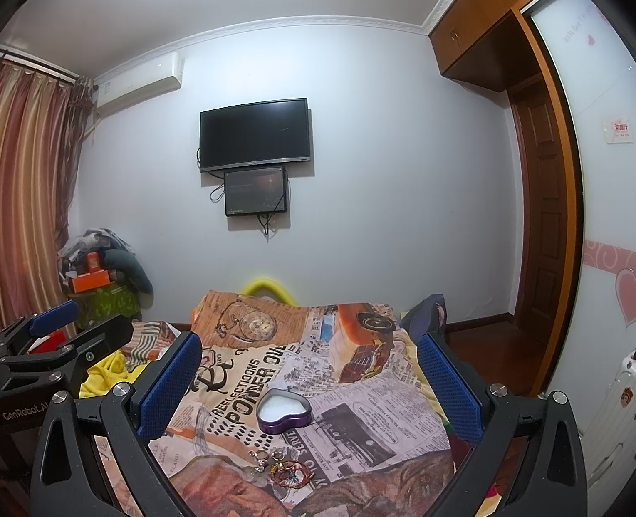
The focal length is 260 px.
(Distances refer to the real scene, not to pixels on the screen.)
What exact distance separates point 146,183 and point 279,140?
101.7cm

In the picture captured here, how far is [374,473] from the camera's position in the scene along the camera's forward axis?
0.26 meters

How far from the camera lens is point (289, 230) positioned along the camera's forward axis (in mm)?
1601

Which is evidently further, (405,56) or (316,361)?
(405,56)

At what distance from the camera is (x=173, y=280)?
1621 millimetres

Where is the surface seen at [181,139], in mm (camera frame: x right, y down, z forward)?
(-930, -831, 1462)

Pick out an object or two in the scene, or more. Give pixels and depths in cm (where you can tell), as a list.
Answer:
- orange box (88, 281): 111.5 cm
- purple heart-shaped tin (283, 409): 40.9 cm
- newspaper-print bedspread (357, 416): 39.8 cm
- white suitcase (619, 408)

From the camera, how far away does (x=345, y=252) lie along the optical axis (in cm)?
163.5

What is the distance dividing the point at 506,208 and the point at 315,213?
5.025ft

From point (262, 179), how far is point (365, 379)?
1281mm

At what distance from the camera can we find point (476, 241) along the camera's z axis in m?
1.66

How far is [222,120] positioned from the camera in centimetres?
139.5

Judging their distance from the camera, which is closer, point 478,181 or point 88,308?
point 88,308

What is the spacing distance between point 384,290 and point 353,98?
131.1cm

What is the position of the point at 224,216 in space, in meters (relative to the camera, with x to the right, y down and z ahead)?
(-0.602, -0.274, 1.571)

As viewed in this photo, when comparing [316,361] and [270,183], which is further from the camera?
[270,183]

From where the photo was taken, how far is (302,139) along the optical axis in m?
1.45

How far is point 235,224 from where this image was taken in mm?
1583
